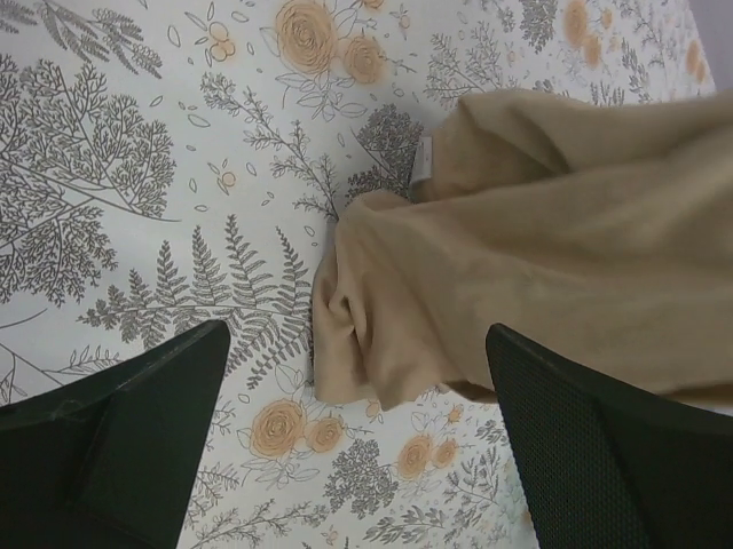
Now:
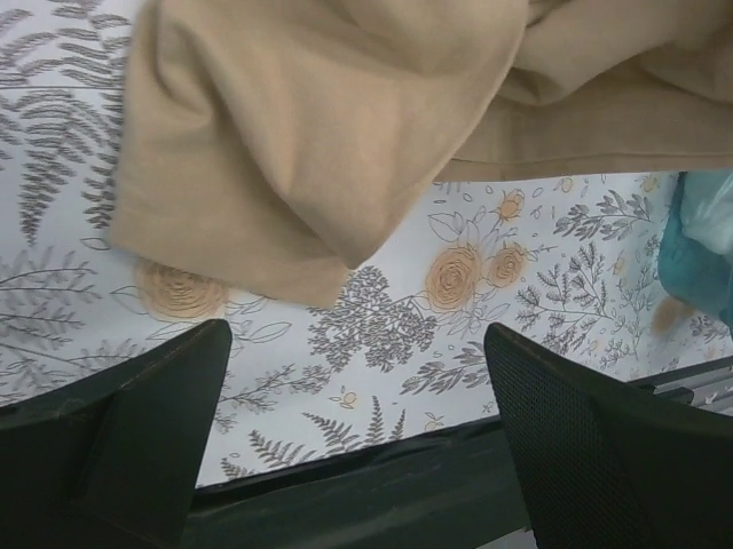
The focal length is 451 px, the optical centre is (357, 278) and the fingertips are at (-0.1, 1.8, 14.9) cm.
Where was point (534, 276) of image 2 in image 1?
[459, 464]
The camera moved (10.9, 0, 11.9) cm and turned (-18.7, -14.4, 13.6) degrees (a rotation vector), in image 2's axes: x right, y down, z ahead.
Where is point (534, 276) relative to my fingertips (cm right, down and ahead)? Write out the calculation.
Same point in image 1: (459, 464)
Lens distortion: small
Without the rotation = (459, 464) rotated by (18.7, 14.4, -13.6) degrees = (602, 275)
Disparity in x = 602 - 534 = 68 px
Pixels from centre = 602 - 357 = 245 px
Depth = (focal length × move right - pixels from centre × move ahead) / disparity = (451 × 10.9 - 245 × 11.9) / 68 = (4915.9 - 2915.5) / 68 = 2000.4 / 68 = 29.4 cm
Right of the camera = (x - centre x) × depth / focal length = (534 - 357) × 29.4 / 451 = 11.5 cm
Down from the camera = (y - centre y) × depth / focal length = (276 - 278) × 29.4 / 451 = -0.1 cm
From the fingertips = (right, down, depth) - fingertips = (11.5, -0.1, 29.4) - (-0.1, 1.8, 14.9) = (11.6, -1.9, 14.5) cm
Between the fingers? no
